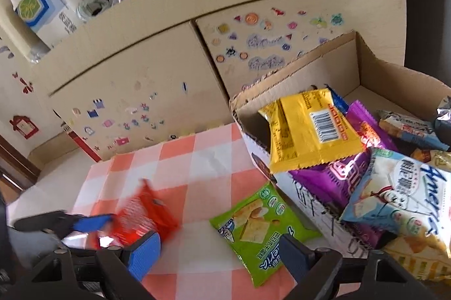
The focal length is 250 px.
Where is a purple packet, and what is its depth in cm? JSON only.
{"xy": [331, 182], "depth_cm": 14.4}
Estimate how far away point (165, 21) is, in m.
0.227
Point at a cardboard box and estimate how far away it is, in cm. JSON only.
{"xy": [344, 63], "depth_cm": 23.8}
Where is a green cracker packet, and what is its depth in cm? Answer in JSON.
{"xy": [252, 227], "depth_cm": 20.8}
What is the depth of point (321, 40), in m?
0.237
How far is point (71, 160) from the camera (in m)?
1.040
